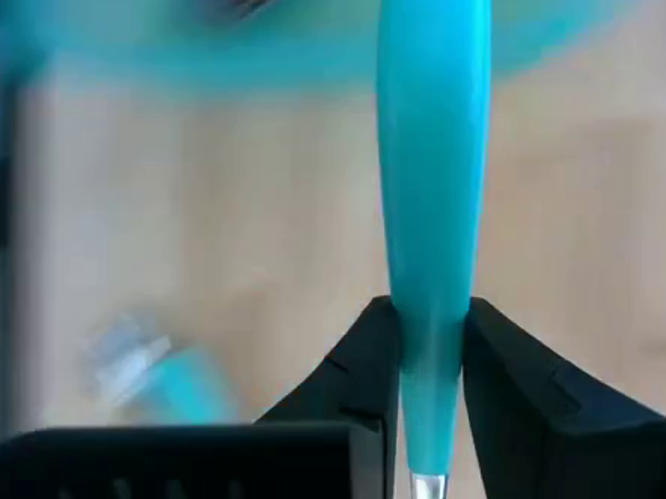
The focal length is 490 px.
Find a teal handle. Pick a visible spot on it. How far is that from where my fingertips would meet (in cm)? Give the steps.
Where the fingertips would meet: pixel (443, 327), depth ~ 10.9 cm
Teal handle: pixel (434, 5), depth ~ 7.2 cm
Forward = object depth - fingertip depth = 7.2 - 10.9 = -3.7 cm
Right of the fingertips ~ -0.5 cm
Down from the fingertips ~ -5.4 cm
Straight-line distance = sqrt(forward**2 + right**2 + down**2) = sqrt((-3.7)**2 + (-0.5)**2 + (-5.4)**2) = 6.6 cm
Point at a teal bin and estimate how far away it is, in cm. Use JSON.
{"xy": [127, 20], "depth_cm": 21.1}
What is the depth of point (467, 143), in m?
0.080
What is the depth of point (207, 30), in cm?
20.8
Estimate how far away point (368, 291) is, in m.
0.207
